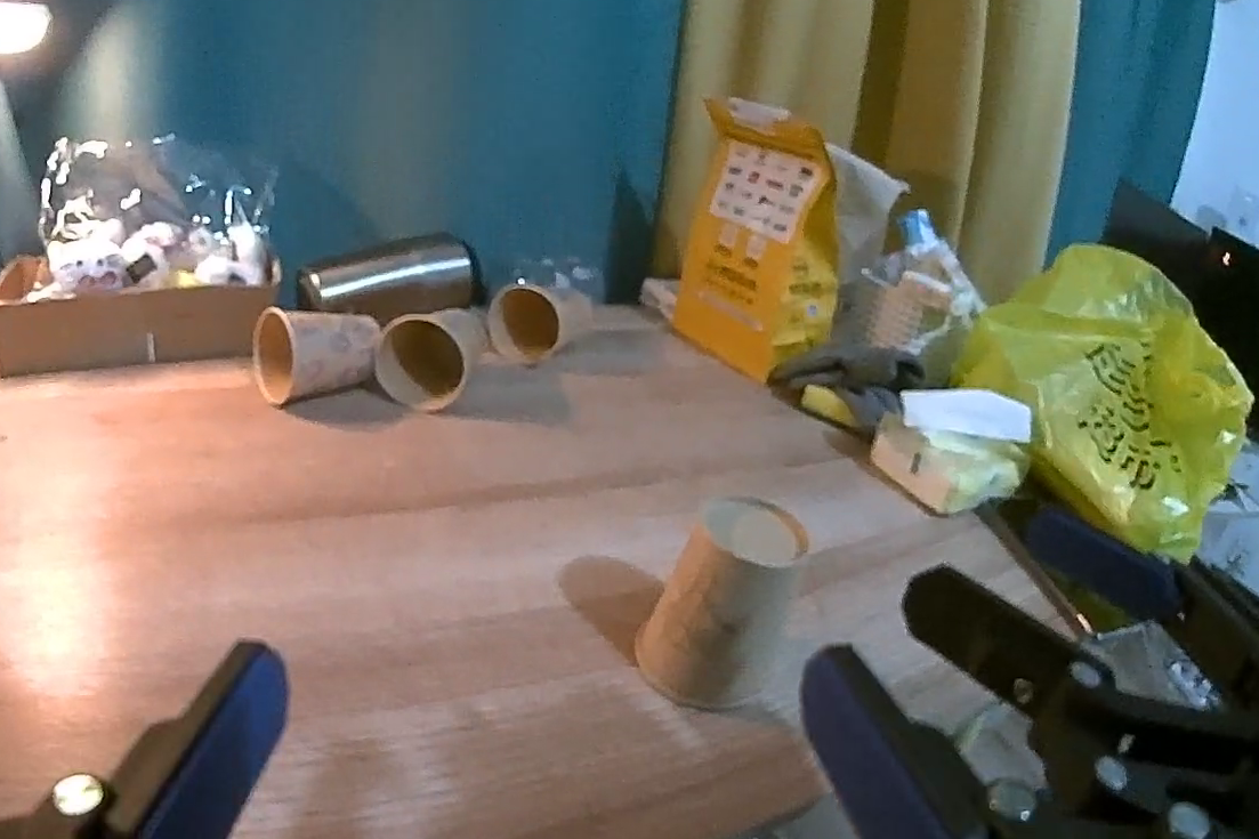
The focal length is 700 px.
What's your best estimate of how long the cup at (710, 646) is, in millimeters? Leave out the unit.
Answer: 102
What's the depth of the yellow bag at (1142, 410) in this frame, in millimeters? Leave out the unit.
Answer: 456
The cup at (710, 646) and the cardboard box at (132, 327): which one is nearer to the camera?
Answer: cup
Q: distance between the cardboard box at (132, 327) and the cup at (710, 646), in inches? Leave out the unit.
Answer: 19.1
